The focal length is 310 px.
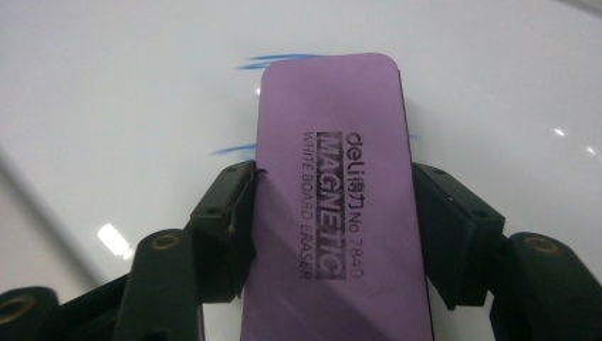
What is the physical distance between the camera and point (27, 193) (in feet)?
0.459

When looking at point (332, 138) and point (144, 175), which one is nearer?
point (332, 138)

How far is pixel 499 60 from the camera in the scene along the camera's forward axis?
0.144 metres

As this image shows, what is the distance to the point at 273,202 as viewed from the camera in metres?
0.086

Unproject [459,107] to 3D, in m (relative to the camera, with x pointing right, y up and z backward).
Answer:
(0.071, 0.028, -0.137)

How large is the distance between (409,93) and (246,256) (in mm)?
107

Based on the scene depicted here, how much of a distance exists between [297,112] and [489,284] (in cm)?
6.6

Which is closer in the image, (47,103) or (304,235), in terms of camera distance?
(304,235)

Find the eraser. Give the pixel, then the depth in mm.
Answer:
[334,206], 83 mm

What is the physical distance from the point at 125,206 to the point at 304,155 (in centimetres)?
9.1

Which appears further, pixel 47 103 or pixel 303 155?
pixel 47 103

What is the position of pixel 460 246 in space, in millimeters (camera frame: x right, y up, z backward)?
(35, -17, -68)

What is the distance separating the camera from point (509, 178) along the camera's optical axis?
12.4cm

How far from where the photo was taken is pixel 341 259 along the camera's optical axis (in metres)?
0.079

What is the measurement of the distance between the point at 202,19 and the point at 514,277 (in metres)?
0.181

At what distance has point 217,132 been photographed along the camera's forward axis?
5.60 inches

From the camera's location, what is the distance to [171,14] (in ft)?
0.571

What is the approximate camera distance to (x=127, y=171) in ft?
0.457
